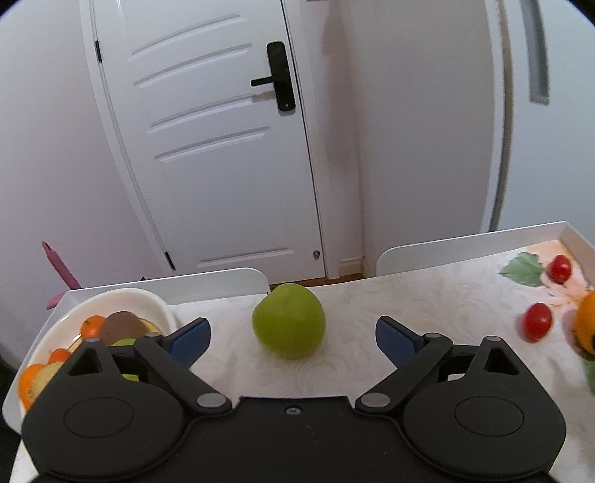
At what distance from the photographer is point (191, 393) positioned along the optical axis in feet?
0.203

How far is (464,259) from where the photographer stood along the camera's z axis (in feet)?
0.801

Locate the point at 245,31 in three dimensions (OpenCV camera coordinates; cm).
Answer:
(-16.0, -75.8, 69.1)

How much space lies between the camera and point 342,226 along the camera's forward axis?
1.120 meters

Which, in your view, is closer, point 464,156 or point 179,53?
point 464,156

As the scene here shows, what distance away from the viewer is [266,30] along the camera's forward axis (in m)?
0.692

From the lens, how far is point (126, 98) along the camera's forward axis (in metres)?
0.795

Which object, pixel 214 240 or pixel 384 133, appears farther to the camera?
pixel 214 240

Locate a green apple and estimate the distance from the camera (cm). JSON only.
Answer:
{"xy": [288, 320], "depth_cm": 18.2}

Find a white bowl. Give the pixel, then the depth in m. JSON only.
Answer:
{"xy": [123, 297], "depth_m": 0.239}

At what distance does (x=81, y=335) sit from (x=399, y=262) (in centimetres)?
31.2

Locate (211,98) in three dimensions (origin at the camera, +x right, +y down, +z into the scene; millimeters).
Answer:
(-286, -558, 829)

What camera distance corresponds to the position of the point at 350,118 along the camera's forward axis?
2.863 ft

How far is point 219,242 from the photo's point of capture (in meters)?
1.157

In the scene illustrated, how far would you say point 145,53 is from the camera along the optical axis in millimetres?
702

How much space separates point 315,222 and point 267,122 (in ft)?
1.428

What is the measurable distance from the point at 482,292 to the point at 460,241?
0.188 ft

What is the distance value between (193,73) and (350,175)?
69.6 cm

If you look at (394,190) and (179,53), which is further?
(179,53)
